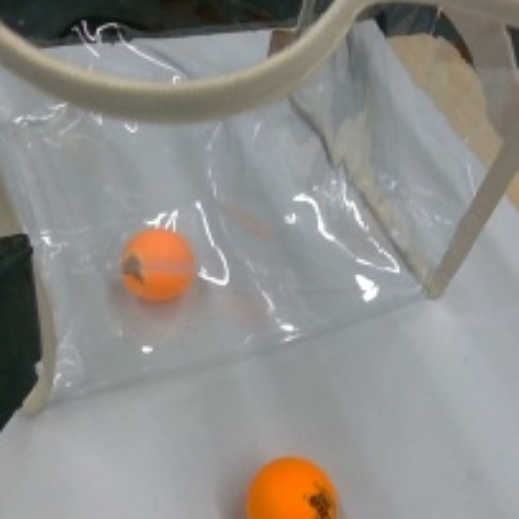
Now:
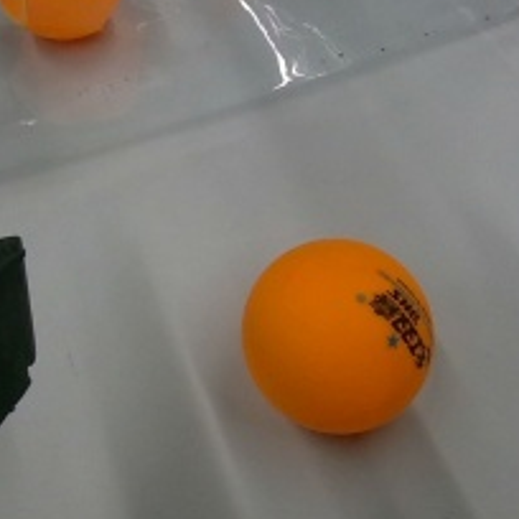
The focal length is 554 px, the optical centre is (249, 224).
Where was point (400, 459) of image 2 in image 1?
out of view
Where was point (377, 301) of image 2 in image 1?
[311, 499]
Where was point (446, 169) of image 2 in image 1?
[360, 404]
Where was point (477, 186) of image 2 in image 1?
[375, 417]
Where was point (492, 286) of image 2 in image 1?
[375, 479]
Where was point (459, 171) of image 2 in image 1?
[367, 406]
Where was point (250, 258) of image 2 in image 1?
[250, 451]
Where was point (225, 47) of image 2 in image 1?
[244, 309]
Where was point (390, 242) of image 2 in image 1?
[324, 448]
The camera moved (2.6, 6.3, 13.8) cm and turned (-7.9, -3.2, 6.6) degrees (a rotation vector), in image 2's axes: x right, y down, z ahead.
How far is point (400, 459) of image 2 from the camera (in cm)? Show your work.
Same point in image 1: out of view, so can't triangulate
Estimated depth ≈ 12.1 cm
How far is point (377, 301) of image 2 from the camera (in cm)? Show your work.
Same point in image 1: (311, 499)
Lens distortion: small
With the camera's turn undone = (311, 499) rotated by (7.9, 3.2, -6.6) degrees = (364, 401)
Disparity in y = 401 - 301 = 100 px
Pixels from centre = 401 - 224 = 177 px
Depth = (focal length * move down - pixels from centre * move ahead) / disparity = (554 * 6.3 - 177 * 13.8) / 100 = (3490.2 - 2442.6) / 100 = 1047.6 / 100 = 10.5 cm
